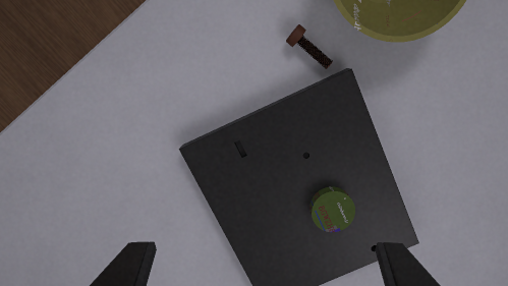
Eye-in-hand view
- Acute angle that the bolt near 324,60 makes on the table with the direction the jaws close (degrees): 39
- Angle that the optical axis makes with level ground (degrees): 78
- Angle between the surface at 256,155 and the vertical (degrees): 90
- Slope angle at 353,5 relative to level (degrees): 56
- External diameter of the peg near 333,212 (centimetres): 3.3
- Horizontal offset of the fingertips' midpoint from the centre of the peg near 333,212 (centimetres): 7.1
